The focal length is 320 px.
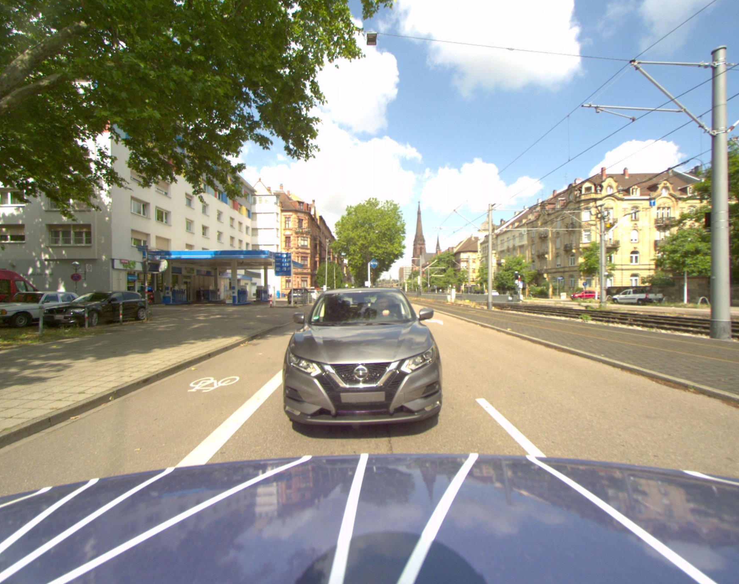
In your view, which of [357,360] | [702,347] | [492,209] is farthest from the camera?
[492,209]

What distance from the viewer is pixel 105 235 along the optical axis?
967 inches

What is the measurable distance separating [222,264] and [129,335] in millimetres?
28867

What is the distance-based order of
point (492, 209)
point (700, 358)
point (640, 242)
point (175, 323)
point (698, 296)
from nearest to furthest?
point (700, 358) < point (175, 323) < point (492, 209) < point (698, 296) < point (640, 242)

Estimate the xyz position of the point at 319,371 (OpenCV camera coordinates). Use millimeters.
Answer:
(-475, 746, 3045)

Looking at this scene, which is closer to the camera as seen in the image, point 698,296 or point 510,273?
point 698,296

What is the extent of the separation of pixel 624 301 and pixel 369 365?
39039 millimetres

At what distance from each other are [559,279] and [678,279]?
19569 mm

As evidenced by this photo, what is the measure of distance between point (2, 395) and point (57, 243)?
90.3 feet

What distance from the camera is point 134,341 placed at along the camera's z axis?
988 centimetres

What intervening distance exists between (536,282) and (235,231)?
58777 millimetres

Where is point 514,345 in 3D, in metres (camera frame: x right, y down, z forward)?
(3.93, 1.45, 8.82)

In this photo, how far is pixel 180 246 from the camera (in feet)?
111

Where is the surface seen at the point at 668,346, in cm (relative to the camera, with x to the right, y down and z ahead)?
(733, 134, 804)

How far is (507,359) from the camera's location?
726 centimetres

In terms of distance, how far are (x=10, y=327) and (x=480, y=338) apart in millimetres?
16930

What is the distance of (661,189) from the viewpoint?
52.6m

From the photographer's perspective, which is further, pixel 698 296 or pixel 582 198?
pixel 582 198

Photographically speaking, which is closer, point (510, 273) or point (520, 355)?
point (520, 355)

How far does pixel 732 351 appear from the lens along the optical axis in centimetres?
733

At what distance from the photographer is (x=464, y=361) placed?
7.21 m

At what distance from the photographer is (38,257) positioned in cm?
2452

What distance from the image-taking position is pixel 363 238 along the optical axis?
63739mm
